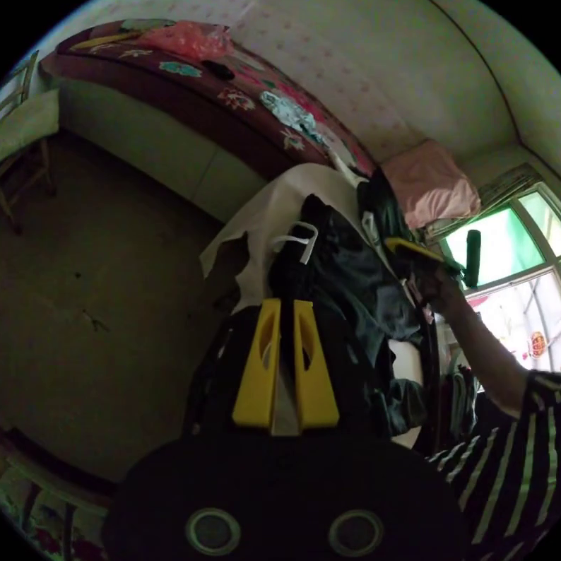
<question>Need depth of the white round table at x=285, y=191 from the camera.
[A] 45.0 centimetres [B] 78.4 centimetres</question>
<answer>A</answer>
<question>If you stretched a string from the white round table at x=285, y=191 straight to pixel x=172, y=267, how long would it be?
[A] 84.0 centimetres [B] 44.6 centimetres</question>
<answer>A</answer>
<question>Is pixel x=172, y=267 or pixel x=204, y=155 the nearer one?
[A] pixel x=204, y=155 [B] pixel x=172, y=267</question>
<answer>A</answer>
